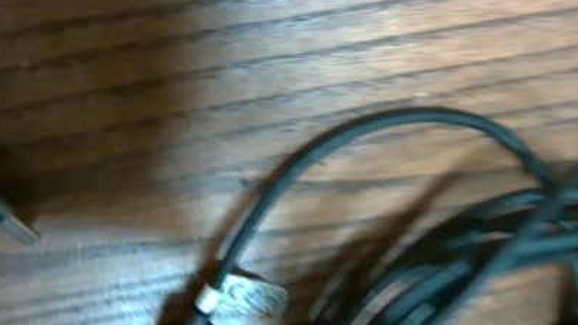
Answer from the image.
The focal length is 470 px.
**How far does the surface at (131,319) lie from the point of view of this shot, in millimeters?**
113 millimeters

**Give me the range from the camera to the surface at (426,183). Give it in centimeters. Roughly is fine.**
12 centimeters

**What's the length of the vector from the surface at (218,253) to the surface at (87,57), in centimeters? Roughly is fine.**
5 centimeters

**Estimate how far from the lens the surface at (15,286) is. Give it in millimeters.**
103 millimeters

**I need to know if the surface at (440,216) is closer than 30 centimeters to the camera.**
yes

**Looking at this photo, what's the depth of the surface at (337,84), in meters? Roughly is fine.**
0.11 meters

